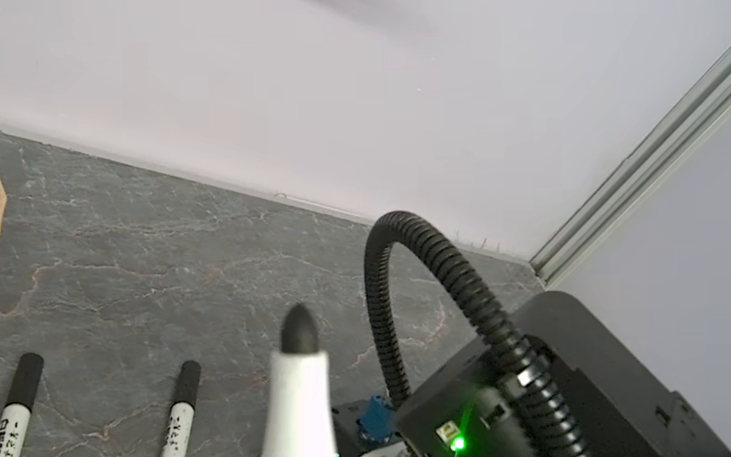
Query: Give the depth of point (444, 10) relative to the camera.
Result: ~59.5 cm
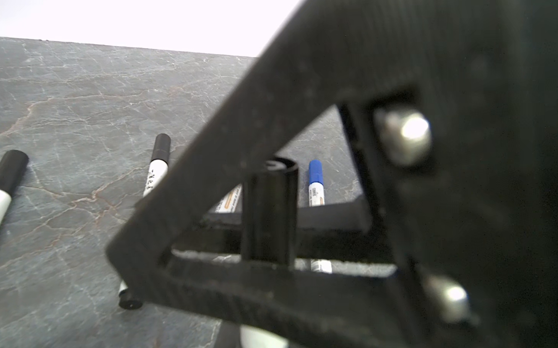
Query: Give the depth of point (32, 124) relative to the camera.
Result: ~19.2 cm
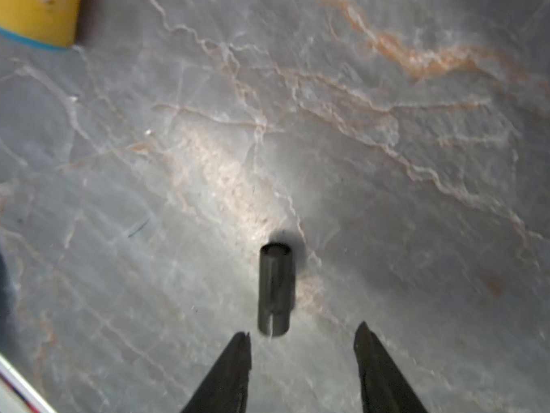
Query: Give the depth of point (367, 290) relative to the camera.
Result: ~11.3 cm
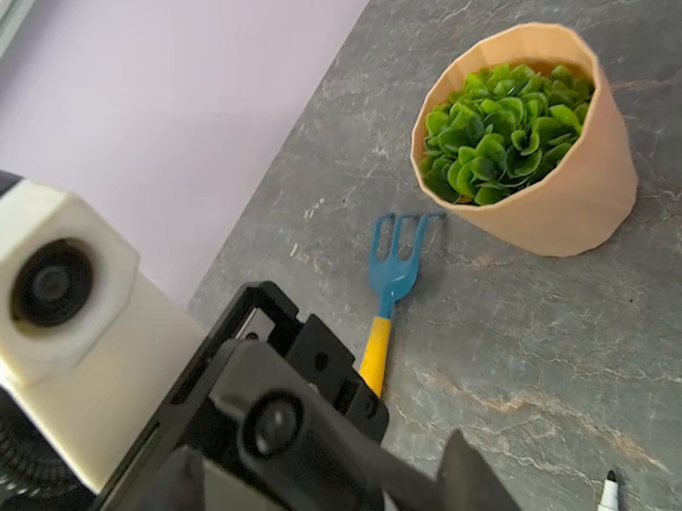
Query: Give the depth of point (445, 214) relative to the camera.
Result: ~50.3 cm
